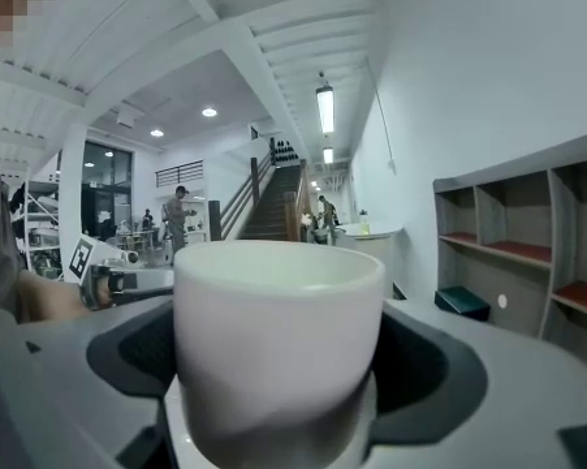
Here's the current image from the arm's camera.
Q1. Which of the surface at [424, 236] or the surface at [273, 199] is the shorter distance from the camera? Tell me briefly.
A1. The surface at [424, 236] sits closer.

Q2. Which of the surface at [237, 177] or the surface at [99, 203] is the shorter distance from the camera? Tell me briefly.
A2. The surface at [237, 177] sits closer.

Q3. Which of the surface at [169, 113] or the surface at [318, 71] is the shorter distance from the camera? Tell me briefly.
A3. The surface at [318, 71] sits closer.

